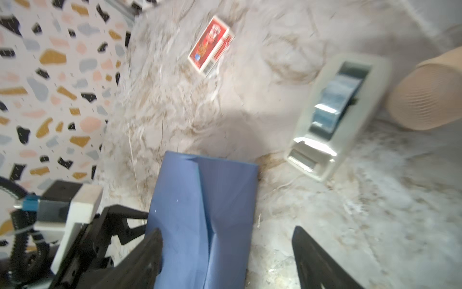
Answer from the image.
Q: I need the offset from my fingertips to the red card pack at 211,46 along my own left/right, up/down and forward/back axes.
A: Left by 27 mm, up by 102 mm and forward by 281 mm
